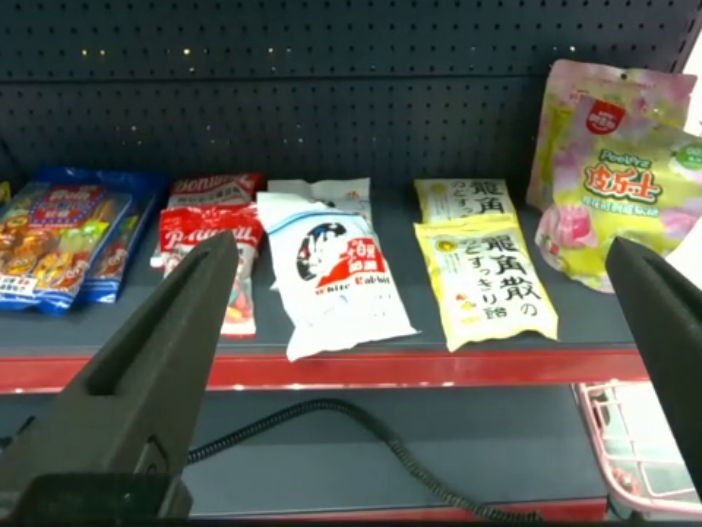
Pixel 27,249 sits 55 cm from the camera.
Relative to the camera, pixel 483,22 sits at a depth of 51 cm.
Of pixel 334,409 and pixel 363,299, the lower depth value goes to pixel 363,299.
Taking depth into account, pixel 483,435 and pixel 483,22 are 60 cm apart.
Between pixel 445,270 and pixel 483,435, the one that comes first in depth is pixel 445,270.
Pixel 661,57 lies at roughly 52 cm from the camera.
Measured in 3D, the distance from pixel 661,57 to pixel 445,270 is 35 cm.
